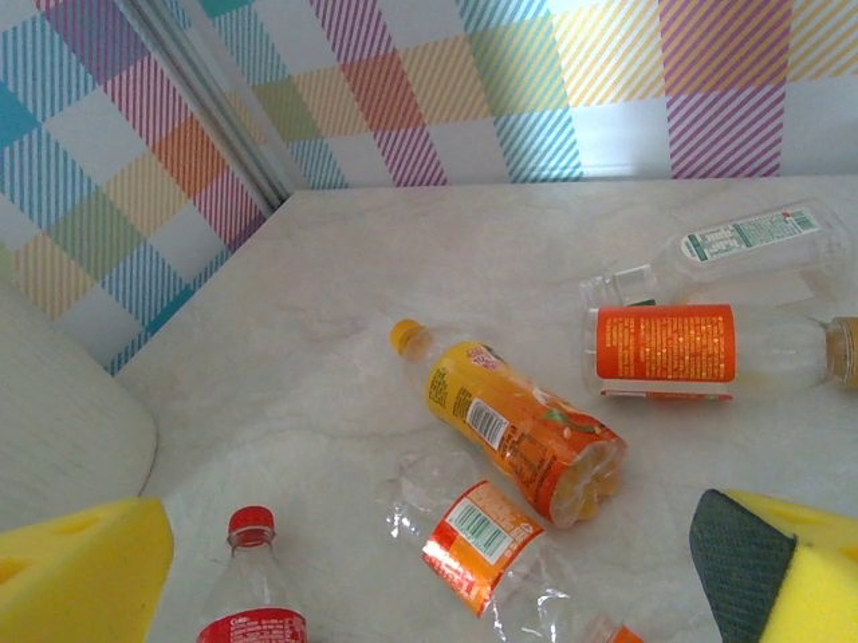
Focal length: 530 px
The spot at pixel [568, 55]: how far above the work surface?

12.7 cm

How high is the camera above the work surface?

31.4 cm

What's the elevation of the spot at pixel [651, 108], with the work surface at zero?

6.8 cm

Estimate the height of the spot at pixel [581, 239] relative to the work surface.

0.0 cm

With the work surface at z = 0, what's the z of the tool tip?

23.1 cm

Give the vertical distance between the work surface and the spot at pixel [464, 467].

6.1 cm

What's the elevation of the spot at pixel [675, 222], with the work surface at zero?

0.0 cm

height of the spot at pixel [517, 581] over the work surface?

5.0 cm

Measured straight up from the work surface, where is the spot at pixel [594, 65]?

11.4 cm

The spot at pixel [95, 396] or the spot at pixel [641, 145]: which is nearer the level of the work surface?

The spot at pixel [641, 145]

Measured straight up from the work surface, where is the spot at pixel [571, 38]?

14.0 cm

